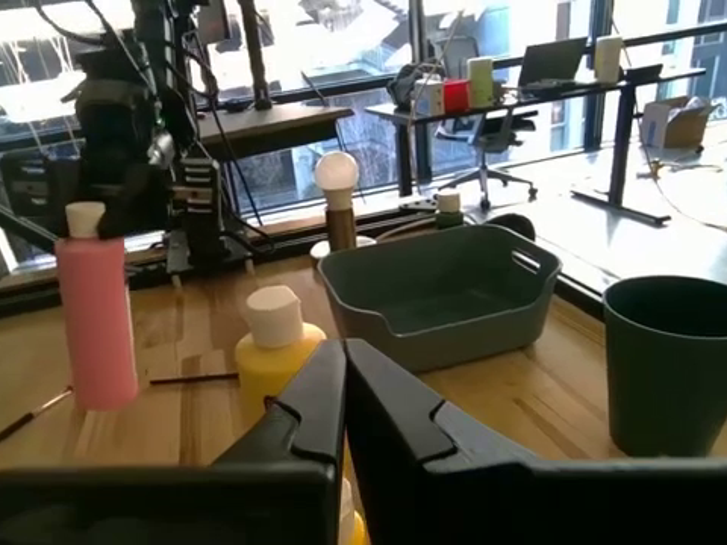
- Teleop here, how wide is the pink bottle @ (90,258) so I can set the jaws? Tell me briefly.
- 1.8 inches, roughly.
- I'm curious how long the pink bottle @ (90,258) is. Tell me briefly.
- Maybe 6.5 inches.
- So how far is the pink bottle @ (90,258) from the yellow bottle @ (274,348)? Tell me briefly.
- I'd say 7.3 inches.
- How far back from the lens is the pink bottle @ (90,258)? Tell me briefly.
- About 14.1 inches.
